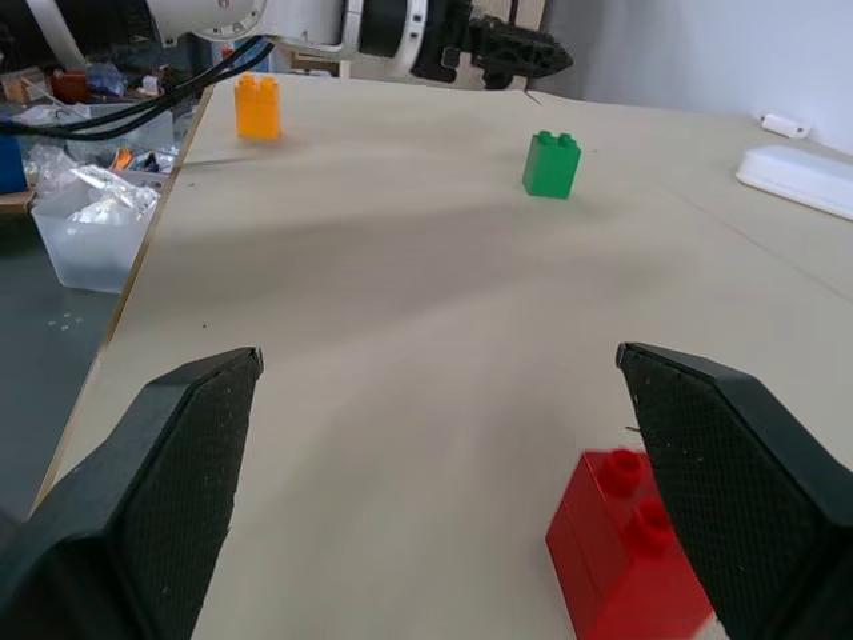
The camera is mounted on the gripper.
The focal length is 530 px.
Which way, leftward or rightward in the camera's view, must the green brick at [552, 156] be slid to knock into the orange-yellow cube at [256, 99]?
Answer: Leftward.
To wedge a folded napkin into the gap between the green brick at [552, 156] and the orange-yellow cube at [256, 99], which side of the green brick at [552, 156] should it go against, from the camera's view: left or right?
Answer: Left.
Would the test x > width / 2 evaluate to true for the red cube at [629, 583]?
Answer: Yes.
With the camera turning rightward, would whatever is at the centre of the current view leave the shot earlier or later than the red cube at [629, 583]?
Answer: Earlier.
